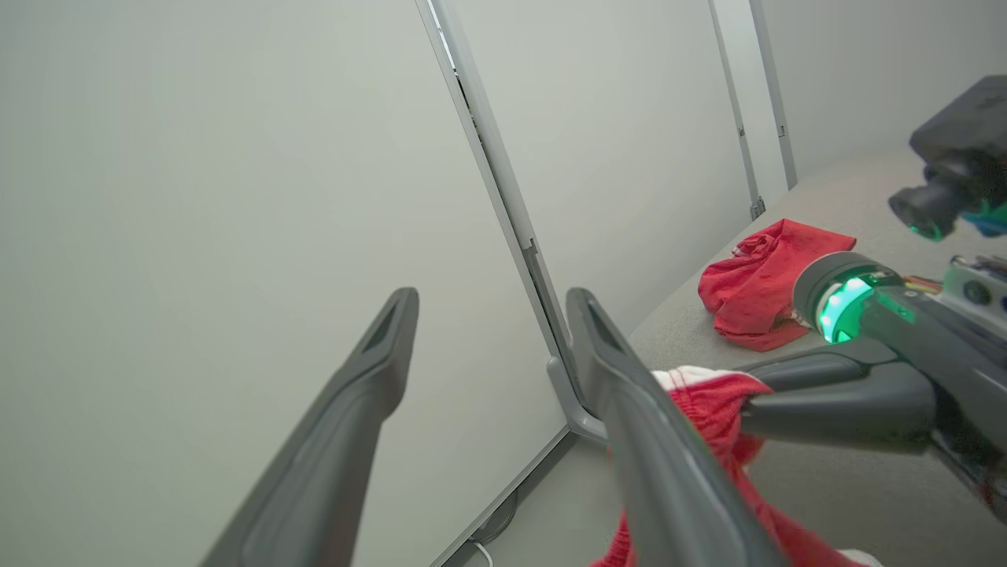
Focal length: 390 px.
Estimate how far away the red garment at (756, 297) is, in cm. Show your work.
Actual size ≈ 16.2 cm
Edge pixels: (733, 341), (798, 222)
Size in pixels = √((798 - 733)² + (341 - 222)²) = 136 px
Distance = focal length × actual size / size in pixels = 390 × 16.2 / 136 = 46.5 cm
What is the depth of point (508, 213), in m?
0.789
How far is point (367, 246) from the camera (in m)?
0.622
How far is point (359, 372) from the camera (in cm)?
7.8
